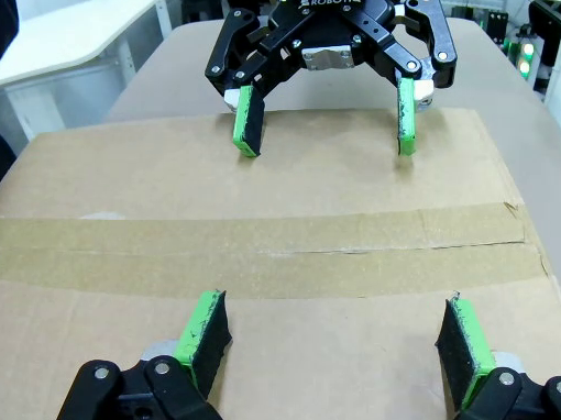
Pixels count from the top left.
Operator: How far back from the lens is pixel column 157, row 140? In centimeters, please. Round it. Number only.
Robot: 27
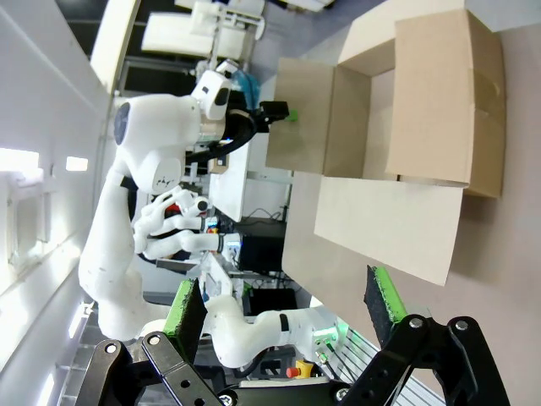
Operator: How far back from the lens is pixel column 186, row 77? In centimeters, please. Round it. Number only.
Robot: 420
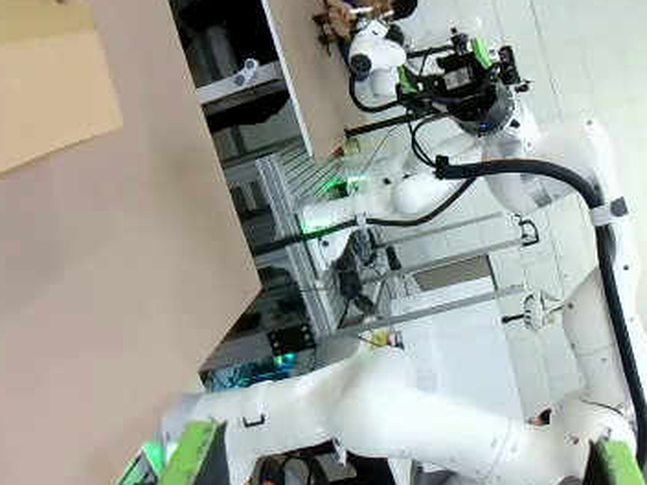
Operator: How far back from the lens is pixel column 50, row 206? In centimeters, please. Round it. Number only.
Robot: 67
